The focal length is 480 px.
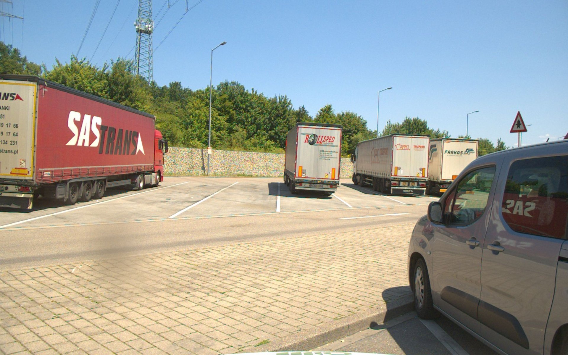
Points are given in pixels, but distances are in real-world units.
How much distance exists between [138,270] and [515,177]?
4979mm

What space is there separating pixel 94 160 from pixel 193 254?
1311 centimetres

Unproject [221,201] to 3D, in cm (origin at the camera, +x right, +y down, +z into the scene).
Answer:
(-310, 116, 2216)

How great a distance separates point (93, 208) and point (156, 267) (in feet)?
37.3

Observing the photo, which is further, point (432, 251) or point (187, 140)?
point (187, 140)

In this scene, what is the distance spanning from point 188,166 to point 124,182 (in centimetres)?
2390

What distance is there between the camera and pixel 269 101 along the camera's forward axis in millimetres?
62233

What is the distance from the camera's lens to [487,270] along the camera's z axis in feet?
12.3

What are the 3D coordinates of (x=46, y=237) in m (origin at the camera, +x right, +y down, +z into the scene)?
(-5.38, 1.33, 10.60)

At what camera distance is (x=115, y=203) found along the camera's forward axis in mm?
18929

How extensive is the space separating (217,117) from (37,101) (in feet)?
129

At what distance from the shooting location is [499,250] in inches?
143

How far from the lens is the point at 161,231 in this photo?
1185cm

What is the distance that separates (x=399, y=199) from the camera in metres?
28.9

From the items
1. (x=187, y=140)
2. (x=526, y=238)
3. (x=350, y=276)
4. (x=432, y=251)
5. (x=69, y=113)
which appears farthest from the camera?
(x=187, y=140)

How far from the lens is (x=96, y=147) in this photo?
19339mm

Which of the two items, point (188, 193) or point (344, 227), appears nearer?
point (344, 227)

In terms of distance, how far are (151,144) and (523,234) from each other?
84.7 feet

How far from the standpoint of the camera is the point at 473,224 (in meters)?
4.20

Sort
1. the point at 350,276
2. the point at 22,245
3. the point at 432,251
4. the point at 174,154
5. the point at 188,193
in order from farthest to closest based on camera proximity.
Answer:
1. the point at 174,154
2. the point at 188,193
3. the point at 22,245
4. the point at 350,276
5. the point at 432,251

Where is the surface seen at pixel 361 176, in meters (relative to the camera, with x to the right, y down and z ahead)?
(6.59, 0.13, 43.13)

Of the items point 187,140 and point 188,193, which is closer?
point 188,193

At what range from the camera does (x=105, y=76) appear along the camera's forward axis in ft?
145
